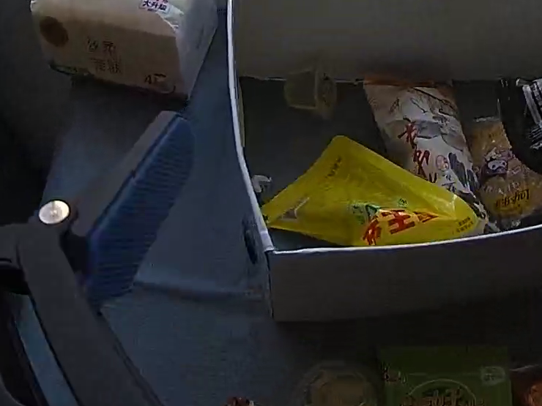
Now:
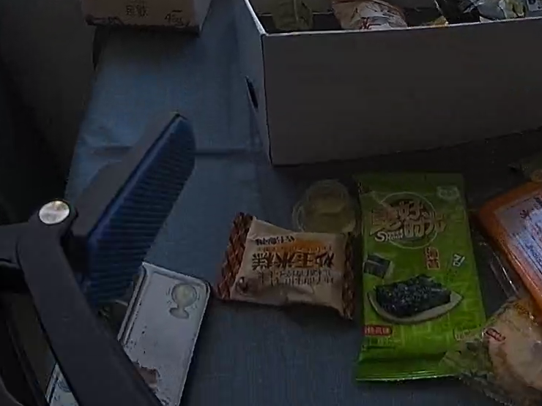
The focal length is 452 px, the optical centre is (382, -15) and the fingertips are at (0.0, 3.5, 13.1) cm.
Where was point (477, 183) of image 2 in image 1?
[525, 350]
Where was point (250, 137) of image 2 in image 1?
[244, 276]
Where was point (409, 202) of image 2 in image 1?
[444, 391]
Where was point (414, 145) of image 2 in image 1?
[456, 304]
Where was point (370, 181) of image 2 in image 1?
[399, 360]
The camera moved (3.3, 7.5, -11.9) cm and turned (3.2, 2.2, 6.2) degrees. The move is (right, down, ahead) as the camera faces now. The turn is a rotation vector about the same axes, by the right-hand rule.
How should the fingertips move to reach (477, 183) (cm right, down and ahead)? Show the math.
In image 1: (525, 350)
Lens distortion: too large to triangulate
Depth by eye ≈ 30.8 cm
Right of the camera ≈ 7.1 cm
Down from the camera ≈ 14.7 cm
Offset = (right, down, depth) - fingertips = (7.1, 14.7, 30.8) - (0.0, 3.5, 13.1) = (7.1, 11.2, 17.7) cm
Between the fingers? no
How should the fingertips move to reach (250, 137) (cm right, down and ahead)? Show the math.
In image 1: (244, 276)
Lens distortion: too large to triangulate
Depth by eye ≈ 32.4 cm
Right of the camera ≈ -10.2 cm
Down from the camera ≈ 11.7 cm
Offset = (right, down, depth) - fingertips = (-10.2, 11.7, 32.4) - (0.0, 3.5, 13.1) = (-10.2, 8.2, 19.3) cm
Between the fingers? no
